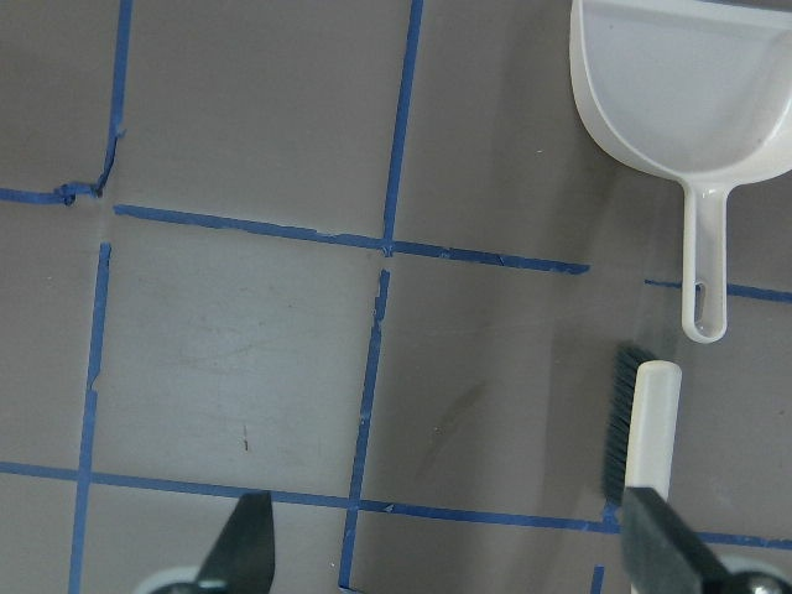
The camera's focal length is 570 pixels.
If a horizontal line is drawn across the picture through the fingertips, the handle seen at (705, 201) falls above it.
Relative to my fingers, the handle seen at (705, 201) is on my right.
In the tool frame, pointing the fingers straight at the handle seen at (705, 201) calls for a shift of 9.0 inches to the right and 4.0 inches up.
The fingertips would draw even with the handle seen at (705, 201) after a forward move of 12.3 inches.
